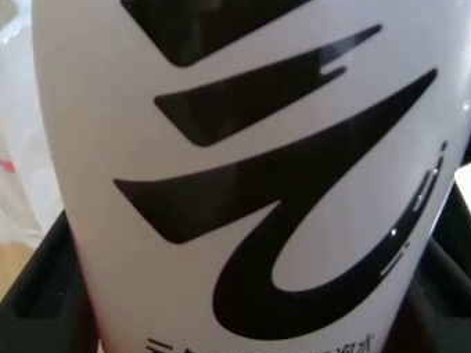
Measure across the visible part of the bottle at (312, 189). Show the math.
Actual span ≈ 5.8 cm
Edges: (61, 189), (448, 189)
Span in the image = 448 − 61 = 387 px
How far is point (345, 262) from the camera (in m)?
0.07
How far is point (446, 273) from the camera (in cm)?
9.0
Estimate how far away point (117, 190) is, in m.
0.06
